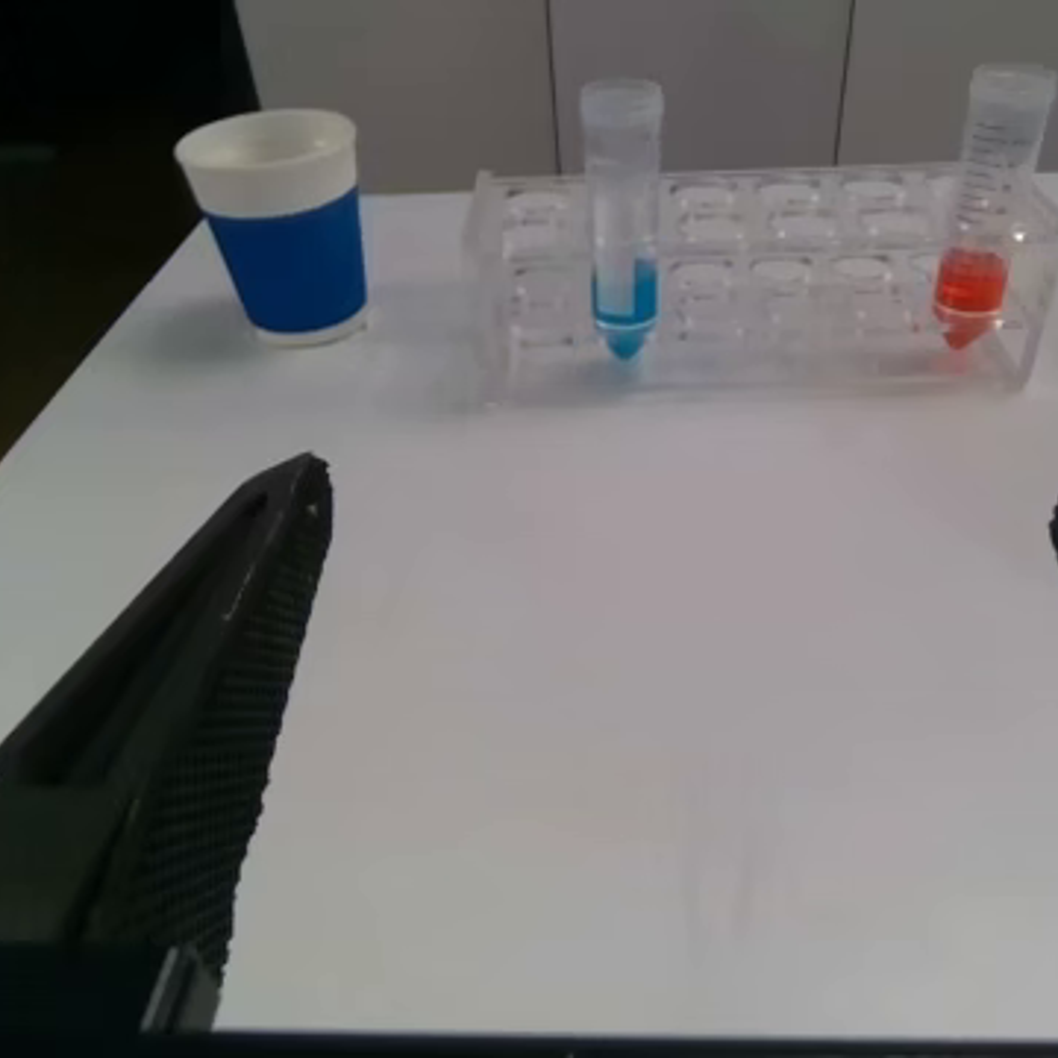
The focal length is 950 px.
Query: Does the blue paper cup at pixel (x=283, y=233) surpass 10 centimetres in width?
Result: No.
